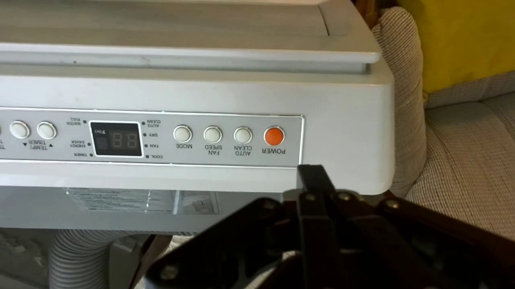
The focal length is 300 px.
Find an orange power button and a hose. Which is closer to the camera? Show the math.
Orange power button: pixel (273, 137), depth ≈ 25.3 cm
Hose: pixel (81, 261), depth ≈ 68.0 cm
Comparison: 25.3 < 68.0
Answer: orange power button
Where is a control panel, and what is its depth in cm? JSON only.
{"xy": [165, 134], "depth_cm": 25.2}
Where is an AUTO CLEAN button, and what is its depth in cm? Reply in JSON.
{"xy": [243, 135], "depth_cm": 25.2}
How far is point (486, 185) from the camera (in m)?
0.547
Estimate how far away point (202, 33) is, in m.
0.258
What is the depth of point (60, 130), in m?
0.251
